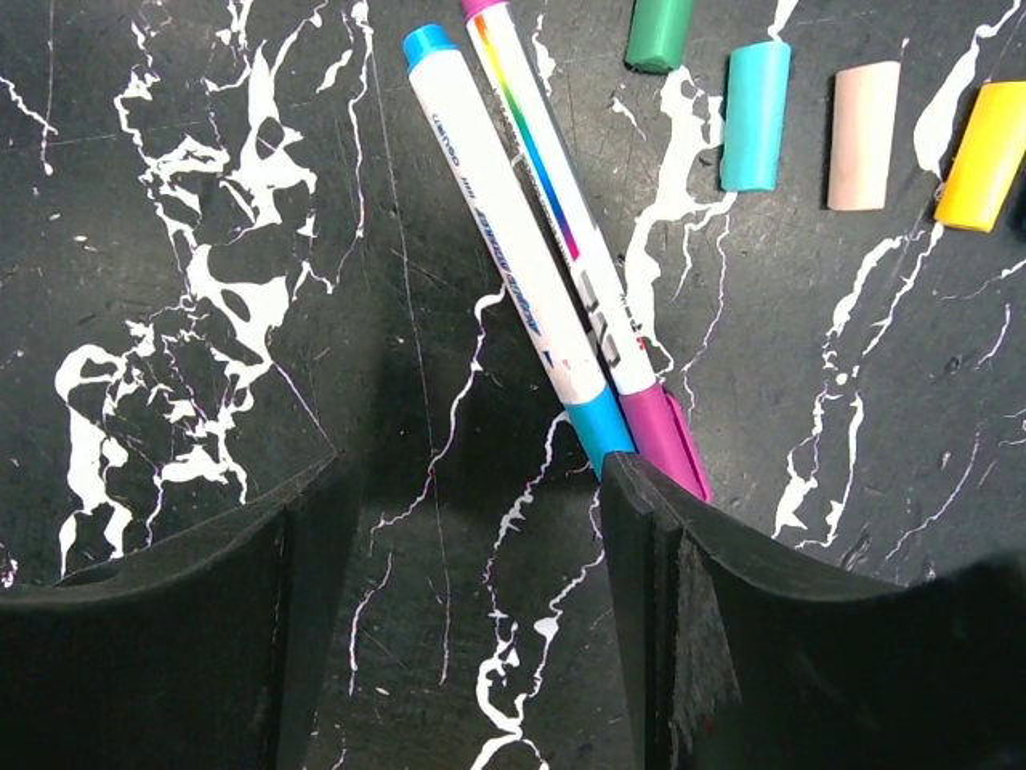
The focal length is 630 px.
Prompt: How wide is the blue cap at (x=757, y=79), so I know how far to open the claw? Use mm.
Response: approximately 12 mm

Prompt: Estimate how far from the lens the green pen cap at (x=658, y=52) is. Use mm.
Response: approximately 134 mm

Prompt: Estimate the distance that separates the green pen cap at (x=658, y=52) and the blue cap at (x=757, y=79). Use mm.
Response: approximately 23 mm

